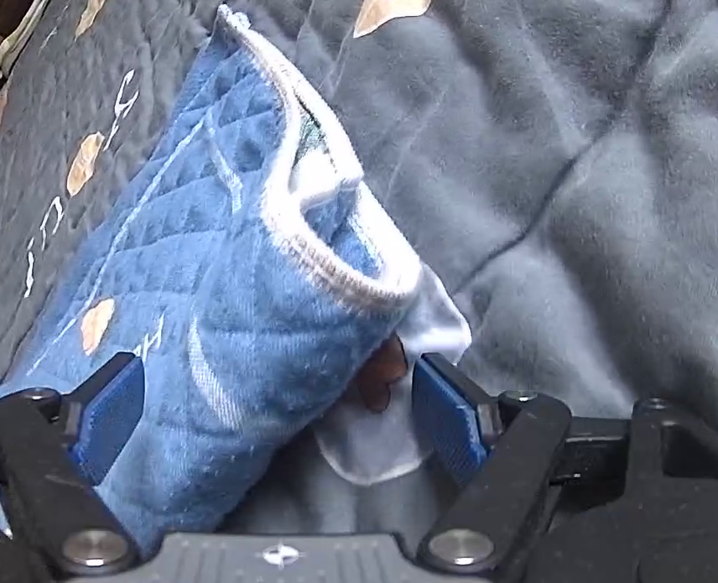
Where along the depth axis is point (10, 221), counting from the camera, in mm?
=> The depth is 621 millimetres.
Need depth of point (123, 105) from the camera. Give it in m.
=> 0.459 metres from the camera.
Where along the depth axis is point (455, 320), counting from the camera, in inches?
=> Its depth is about 6.2 inches.
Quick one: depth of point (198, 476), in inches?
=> I'd estimate 6.1 inches.
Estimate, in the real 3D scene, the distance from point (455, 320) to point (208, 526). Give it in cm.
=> 9.3 centimetres or so.
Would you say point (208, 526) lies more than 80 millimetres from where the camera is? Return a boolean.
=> true
